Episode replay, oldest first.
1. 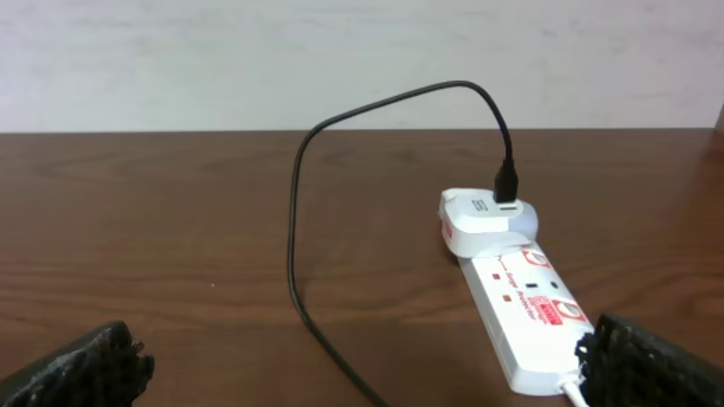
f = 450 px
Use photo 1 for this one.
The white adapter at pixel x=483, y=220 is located 26.2 cm from the end effector's fingertips.
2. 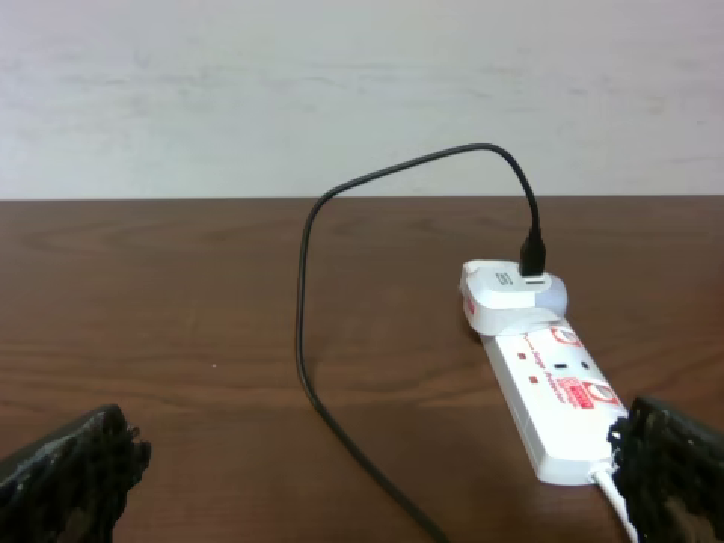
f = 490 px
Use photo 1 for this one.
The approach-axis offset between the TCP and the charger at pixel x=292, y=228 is 28.5 cm.
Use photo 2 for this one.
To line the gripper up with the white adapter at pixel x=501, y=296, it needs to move 9.1 cm right.
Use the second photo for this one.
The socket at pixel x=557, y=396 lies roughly 23.2 cm from the fingertips.
